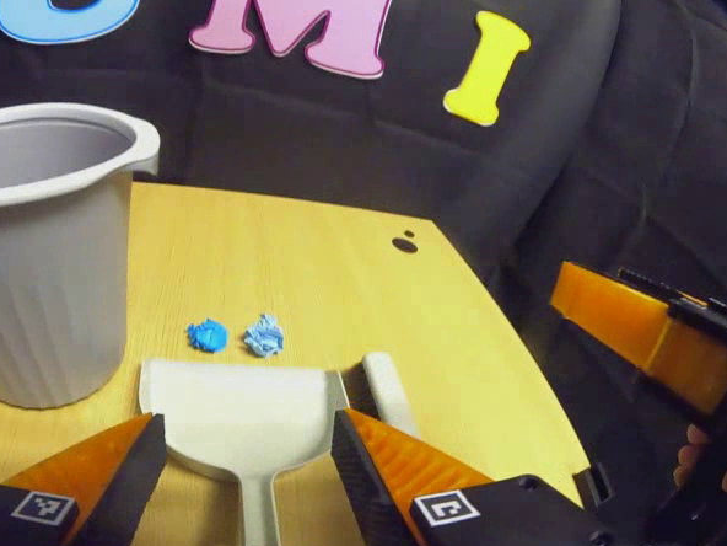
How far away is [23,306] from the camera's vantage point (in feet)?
0.486

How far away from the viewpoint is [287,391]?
0.331 metres

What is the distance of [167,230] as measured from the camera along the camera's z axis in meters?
0.481

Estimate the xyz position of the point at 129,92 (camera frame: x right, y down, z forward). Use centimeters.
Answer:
(-31.0, -30.2, 43.2)

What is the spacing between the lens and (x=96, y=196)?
0.153 meters

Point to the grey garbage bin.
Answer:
(19, 251)

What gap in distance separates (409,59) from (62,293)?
587mm

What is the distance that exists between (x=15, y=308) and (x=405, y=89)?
608mm

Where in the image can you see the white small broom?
(386,389)

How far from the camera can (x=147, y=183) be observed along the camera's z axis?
0.570 metres

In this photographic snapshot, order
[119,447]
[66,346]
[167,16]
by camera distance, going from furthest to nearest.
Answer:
[167,16] > [66,346] > [119,447]

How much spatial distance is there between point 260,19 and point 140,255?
1.320 feet

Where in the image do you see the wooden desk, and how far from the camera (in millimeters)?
(294, 251), 540 millimeters

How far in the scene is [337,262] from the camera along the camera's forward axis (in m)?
0.554

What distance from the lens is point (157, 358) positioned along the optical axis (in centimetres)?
29.3

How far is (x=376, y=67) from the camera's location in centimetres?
52.2

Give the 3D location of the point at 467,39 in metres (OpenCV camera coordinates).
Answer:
(0.205, -0.418, 0.524)

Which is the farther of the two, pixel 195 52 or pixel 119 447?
pixel 195 52

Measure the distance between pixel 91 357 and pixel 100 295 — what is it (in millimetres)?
65

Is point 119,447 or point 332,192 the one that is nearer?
point 119,447

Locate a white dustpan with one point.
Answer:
[244,421]
